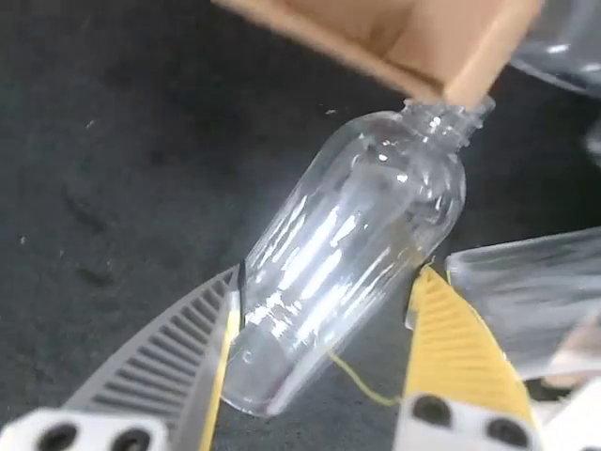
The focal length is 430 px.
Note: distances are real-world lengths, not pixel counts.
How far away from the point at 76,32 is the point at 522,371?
19.6cm

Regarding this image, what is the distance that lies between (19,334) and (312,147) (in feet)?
0.454

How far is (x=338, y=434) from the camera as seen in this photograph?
0.186 m

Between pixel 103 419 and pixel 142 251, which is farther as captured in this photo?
pixel 142 251

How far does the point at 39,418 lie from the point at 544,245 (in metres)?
0.151

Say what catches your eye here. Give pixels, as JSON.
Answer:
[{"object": "bottle", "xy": [357, 244]}]

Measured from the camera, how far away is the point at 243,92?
132 mm

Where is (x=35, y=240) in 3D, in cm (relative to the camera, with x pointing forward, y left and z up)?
(15.5, 9.2, -0.7)

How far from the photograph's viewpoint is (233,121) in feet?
0.446

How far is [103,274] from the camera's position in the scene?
15.9 centimetres

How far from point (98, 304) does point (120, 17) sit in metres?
0.102

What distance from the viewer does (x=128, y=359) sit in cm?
9.1

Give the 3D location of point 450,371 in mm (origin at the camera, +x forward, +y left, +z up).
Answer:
(89, -33, -32)

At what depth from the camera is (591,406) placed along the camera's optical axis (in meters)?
0.168

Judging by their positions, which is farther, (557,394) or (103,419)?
(557,394)

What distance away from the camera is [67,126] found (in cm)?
13.9

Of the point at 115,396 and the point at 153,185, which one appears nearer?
the point at 115,396

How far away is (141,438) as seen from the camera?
0.071m
